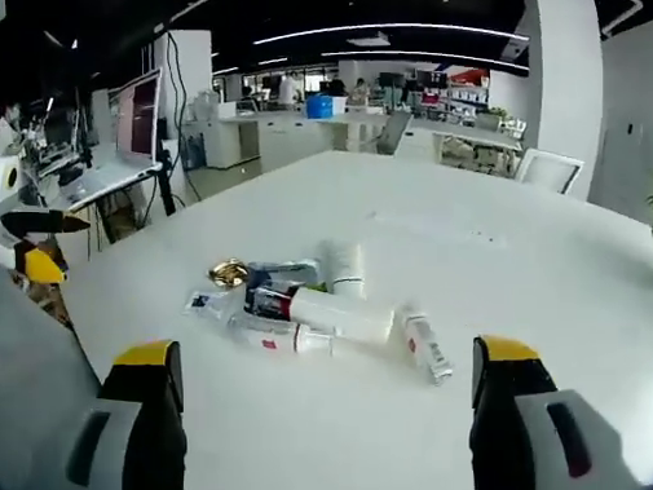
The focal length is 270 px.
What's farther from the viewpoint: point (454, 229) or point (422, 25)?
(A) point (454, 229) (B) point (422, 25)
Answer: (B) point (422, 25)
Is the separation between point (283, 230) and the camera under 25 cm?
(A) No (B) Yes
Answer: (A) No
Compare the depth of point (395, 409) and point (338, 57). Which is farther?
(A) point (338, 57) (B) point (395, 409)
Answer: (A) point (338, 57)
